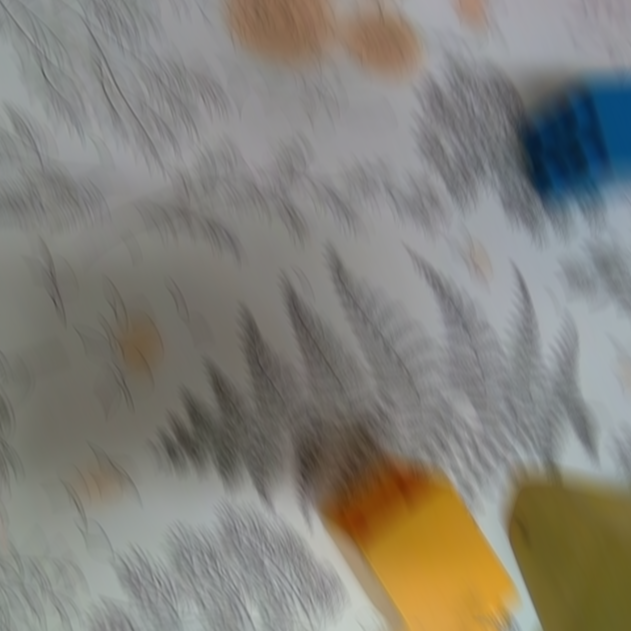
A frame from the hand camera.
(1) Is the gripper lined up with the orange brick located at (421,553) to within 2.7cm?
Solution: Nope
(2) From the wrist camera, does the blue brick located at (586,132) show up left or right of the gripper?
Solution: Right
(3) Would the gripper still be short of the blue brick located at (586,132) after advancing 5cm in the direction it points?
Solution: Yep
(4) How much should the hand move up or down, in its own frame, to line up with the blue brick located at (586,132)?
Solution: Up by 5.3cm
